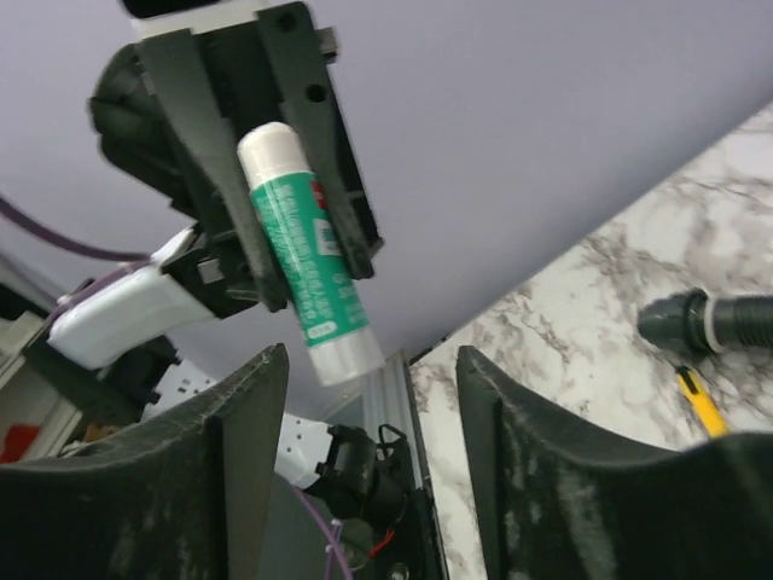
How wide is the glue stick, so I know how far to open the claw?
Answer: 1.7 centimeters.
Along its longest axis, how long is the glue stick?
(1) 3.7 centimeters (2) 1.8 centimeters (3) 15.6 centimeters (4) 7.6 centimeters
Answer: 4
When you look at this photo, can you tell me which of the two, the glue stick or the yellow utility knife, is positioned farther away from the camera that took it?
(1) the glue stick (2) the yellow utility knife
Answer: 2
